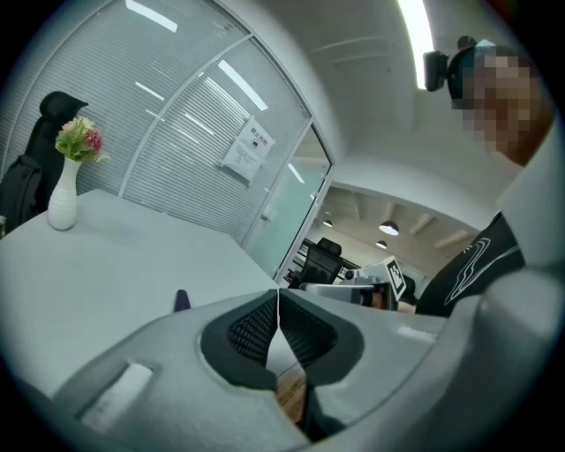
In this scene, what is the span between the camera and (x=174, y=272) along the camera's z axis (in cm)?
35.5

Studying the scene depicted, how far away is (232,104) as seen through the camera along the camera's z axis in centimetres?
78.7

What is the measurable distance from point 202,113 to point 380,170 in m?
2.424

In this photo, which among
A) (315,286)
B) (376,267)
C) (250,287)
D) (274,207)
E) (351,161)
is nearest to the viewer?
(315,286)

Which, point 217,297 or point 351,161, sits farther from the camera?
point 351,161

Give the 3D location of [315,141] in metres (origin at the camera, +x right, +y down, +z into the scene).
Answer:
(0.491, -1.188, 1.699)

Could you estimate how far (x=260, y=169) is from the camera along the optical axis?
1199 millimetres

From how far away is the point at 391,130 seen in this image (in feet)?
5.657

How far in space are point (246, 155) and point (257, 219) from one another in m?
0.627

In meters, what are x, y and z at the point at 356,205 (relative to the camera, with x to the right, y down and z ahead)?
(2.948, -0.759, 4.819)

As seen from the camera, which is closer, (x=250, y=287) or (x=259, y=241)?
(x=250, y=287)

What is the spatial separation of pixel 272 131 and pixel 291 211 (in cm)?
108.1

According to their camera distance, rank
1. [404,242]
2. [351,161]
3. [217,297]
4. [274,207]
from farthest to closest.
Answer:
[404,242] > [351,161] > [274,207] > [217,297]

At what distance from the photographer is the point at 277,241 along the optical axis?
191.2 cm

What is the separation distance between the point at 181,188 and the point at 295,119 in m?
1.325

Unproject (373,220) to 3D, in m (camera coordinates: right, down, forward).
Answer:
(3.903, -0.178, 4.967)

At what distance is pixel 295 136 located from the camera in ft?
4.362

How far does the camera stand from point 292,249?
2.065 metres

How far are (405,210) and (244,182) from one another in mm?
5044

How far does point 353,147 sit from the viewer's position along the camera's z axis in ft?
7.137

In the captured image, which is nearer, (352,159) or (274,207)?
(274,207)

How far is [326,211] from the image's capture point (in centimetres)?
598.5

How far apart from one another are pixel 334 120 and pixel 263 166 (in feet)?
4.954
